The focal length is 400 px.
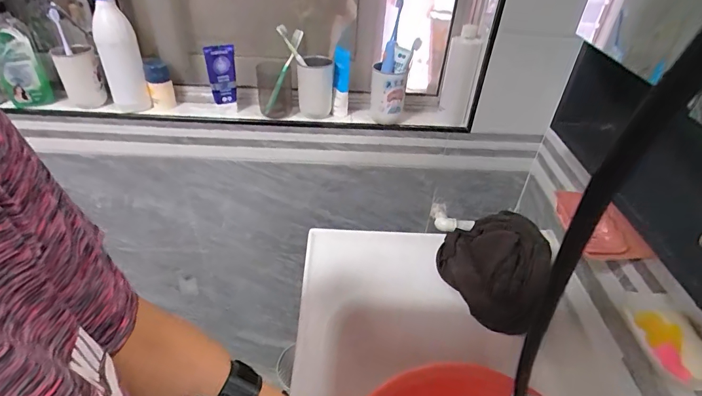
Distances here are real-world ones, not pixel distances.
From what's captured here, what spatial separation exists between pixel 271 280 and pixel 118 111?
0.603 meters

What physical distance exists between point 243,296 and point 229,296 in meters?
0.042

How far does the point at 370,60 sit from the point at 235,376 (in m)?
0.815

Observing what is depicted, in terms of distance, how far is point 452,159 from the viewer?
0.965m

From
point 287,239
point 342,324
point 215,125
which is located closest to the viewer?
point 342,324

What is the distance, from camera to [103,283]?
0.305 m

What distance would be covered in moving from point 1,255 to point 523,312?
26.36 inches

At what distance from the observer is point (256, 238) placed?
1.046m

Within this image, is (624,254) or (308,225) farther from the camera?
(308,225)

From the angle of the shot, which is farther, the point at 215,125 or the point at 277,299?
the point at 277,299

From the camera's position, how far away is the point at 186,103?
0.900m

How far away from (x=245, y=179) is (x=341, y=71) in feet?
1.132

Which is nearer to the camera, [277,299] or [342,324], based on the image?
[342,324]

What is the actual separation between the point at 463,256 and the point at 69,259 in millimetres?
630

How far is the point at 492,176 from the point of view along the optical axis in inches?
38.77

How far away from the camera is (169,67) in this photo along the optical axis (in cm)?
89.8

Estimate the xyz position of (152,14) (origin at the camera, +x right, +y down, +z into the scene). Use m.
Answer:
(-0.426, -0.393, 0.850)

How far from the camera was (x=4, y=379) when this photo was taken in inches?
8.03

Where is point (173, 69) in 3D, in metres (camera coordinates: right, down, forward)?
(-0.405, -0.292, 0.903)

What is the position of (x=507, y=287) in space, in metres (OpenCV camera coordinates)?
(0.271, 0.154, 0.684)

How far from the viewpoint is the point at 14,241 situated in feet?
0.727

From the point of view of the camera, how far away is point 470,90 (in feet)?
3.638

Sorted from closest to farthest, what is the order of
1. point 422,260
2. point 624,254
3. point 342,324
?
point 624,254
point 342,324
point 422,260
